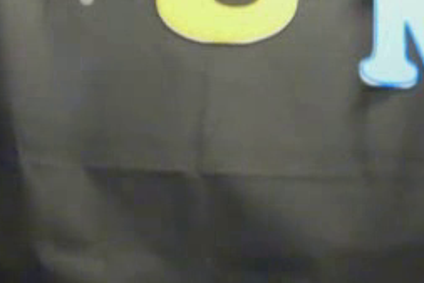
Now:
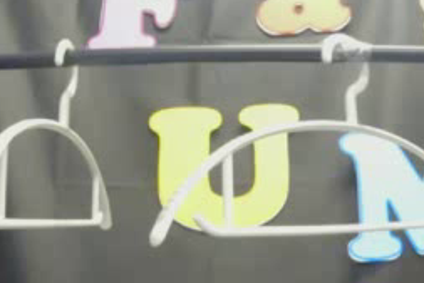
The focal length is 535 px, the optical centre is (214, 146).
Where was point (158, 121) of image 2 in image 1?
out of view
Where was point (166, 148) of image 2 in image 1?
out of view
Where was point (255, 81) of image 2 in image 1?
out of view
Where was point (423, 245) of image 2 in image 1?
out of view
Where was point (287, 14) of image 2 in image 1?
out of view
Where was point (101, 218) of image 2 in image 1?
out of view
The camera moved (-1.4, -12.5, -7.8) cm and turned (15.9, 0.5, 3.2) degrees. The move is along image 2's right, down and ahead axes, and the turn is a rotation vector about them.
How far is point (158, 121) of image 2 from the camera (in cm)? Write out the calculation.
In image 1: out of view, so can't triangulate
Depth by eye ≈ 115.3 cm
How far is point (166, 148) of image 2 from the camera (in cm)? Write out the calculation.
In image 1: out of view, so can't triangulate
Depth by eye ≈ 112.5 cm
